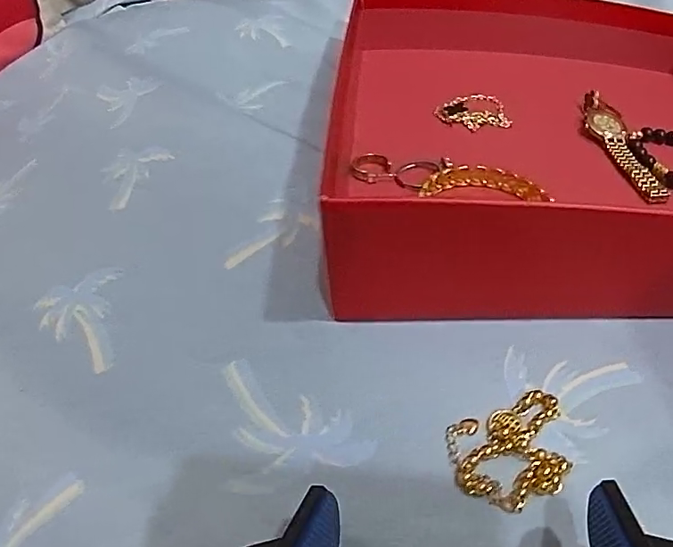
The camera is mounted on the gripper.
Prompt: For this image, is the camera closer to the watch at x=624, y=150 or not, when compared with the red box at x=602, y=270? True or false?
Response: False.

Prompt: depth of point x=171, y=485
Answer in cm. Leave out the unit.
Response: 14.0

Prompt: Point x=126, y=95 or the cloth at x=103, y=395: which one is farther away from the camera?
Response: point x=126, y=95

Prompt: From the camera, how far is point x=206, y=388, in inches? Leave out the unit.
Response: 6.4

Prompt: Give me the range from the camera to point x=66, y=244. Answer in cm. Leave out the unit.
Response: 22.4

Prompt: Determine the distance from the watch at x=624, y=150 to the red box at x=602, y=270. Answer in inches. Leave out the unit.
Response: 4.8

